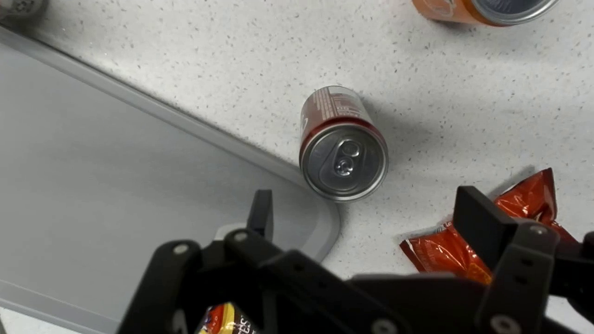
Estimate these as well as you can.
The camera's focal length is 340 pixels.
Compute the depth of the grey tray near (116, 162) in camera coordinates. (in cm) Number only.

32.4

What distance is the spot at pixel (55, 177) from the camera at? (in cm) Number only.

33.2

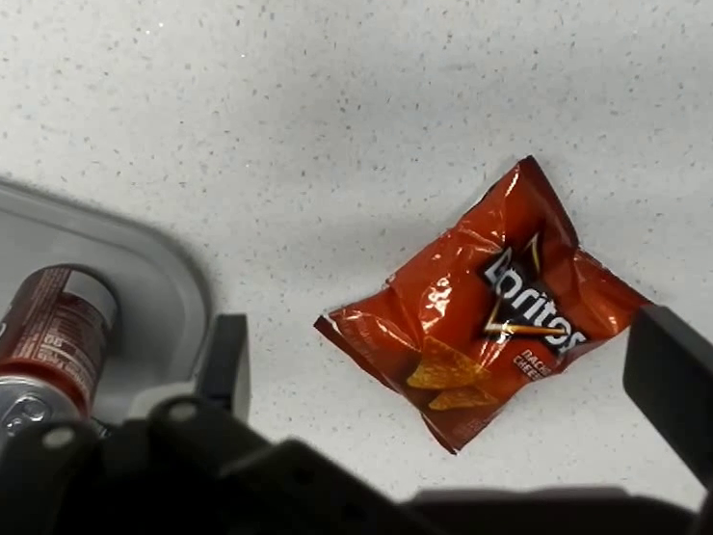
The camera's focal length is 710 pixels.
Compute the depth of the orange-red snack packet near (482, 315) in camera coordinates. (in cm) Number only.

38.8

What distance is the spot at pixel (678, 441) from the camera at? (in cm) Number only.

14.5

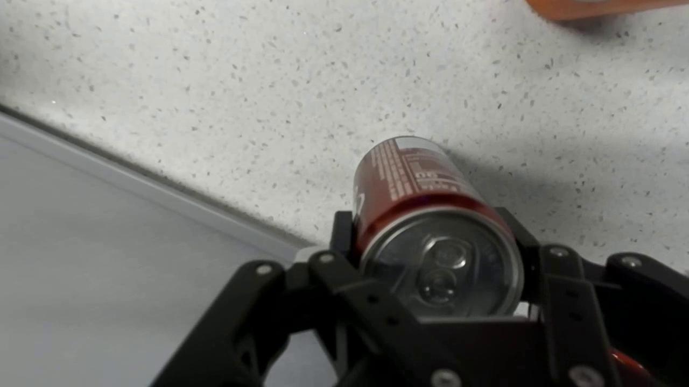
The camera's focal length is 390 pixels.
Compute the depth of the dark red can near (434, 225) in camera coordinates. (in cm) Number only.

12.8

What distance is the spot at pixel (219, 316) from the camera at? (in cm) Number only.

9.7

